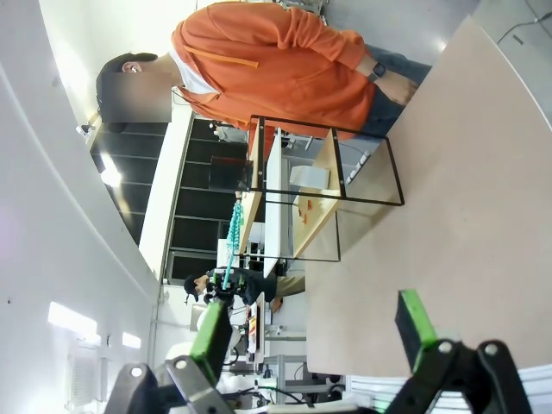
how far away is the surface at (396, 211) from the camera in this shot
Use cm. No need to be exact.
70 cm
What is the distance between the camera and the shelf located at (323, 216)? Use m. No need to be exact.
0.74 m
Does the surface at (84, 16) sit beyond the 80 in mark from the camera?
Yes
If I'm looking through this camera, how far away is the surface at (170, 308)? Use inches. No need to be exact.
213 in
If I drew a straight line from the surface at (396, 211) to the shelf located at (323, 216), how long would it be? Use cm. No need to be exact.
18 cm
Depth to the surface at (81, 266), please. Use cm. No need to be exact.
247 cm
